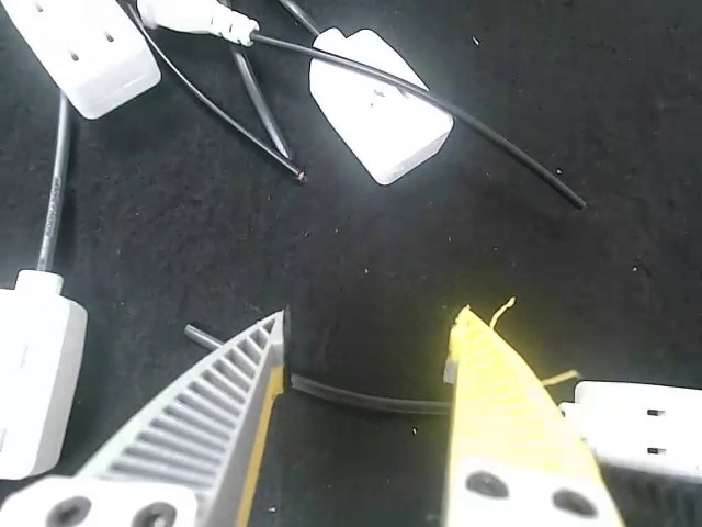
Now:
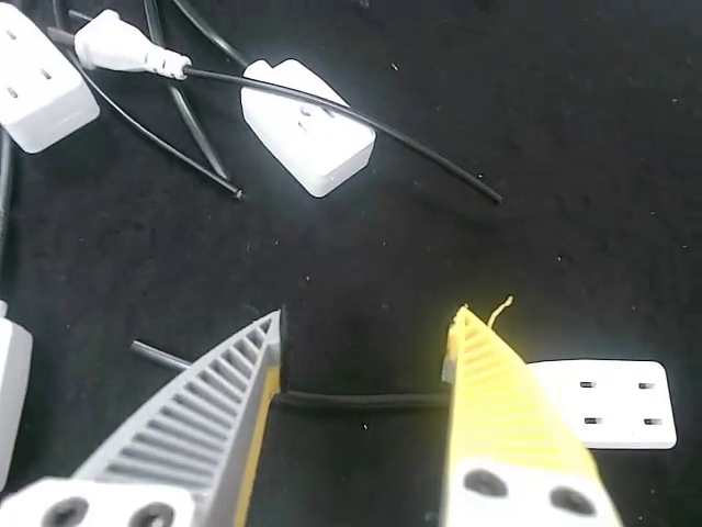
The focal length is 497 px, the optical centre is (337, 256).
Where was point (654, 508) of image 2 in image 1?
out of view
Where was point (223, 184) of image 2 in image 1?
[284, 164]
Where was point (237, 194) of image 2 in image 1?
[298, 176]
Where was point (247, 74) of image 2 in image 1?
[318, 44]
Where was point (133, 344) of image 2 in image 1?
[186, 327]
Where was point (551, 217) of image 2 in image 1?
[631, 223]
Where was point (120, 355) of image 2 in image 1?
[172, 336]
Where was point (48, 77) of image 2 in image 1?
[111, 39]
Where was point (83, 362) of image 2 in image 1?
[136, 341]
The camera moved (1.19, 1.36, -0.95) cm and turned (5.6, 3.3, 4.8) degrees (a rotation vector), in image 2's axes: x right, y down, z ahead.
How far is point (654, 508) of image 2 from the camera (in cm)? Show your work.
In image 1: out of view, so can't triangulate
Depth ≈ 17.6 cm
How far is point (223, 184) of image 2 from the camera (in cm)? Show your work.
In image 1: (284, 164)
Lens distortion: small
Corrected for the turn = (284, 164) rotated by (-5.6, -3.3, -4.8) degrees = (250, 219)
Parallax in y = 219 − 184 = 35 px
Pixels from centre = 219 − 256 = -37 px
Depth = (focal length × move down − pixels from centre × move ahead) ÷ parallax = (497 × 1.36 − (-37) × (-0.95)) ÷ 35 = (675.92 − 35.15) ÷ 35 = 640.77 ÷ 35 = 18.3 cm
